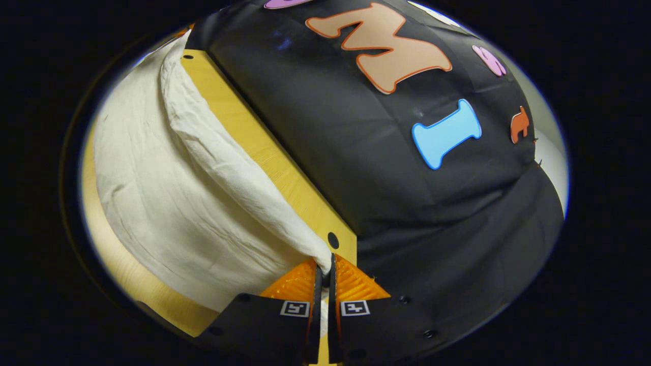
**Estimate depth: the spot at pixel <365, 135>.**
424 millimetres

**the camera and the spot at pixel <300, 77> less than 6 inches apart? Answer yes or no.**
no

